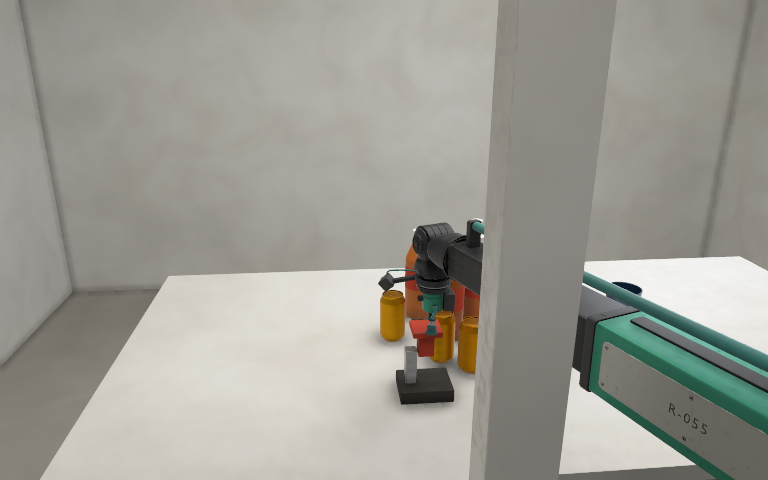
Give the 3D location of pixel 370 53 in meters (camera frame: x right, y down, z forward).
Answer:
(-0.073, -1.008, 3.198)

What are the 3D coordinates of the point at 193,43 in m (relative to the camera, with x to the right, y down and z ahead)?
(-0.996, -1.027, 3.094)

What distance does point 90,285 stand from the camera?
3466mm

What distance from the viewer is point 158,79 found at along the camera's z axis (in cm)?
313.4

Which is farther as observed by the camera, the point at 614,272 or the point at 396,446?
the point at 614,272

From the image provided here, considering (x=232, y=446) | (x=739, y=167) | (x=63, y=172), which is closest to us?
(x=232, y=446)

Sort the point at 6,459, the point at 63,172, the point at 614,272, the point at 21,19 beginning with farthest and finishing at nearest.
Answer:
1. the point at 63,172
2. the point at 21,19
3. the point at 6,459
4. the point at 614,272

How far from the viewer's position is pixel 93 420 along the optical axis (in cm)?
115.2

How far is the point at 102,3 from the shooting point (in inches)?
117.72

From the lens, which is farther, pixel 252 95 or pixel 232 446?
pixel 252 95

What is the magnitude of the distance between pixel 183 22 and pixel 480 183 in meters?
1.844

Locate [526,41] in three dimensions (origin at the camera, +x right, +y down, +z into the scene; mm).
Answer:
(113, -158, 471)

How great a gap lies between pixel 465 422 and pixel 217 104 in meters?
2.556

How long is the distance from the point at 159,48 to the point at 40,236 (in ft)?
3.825

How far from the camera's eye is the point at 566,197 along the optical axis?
517 mm

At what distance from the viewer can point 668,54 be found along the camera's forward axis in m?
3.362

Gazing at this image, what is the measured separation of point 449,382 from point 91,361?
2131 millimetres

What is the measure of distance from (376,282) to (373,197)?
5.603 feet

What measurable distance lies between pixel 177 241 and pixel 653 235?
9.549ft

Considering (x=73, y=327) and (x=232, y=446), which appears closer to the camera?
(x=232, y=446)

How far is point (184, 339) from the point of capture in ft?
4.785

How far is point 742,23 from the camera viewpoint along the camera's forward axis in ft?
10.978

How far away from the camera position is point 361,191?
11.300ft
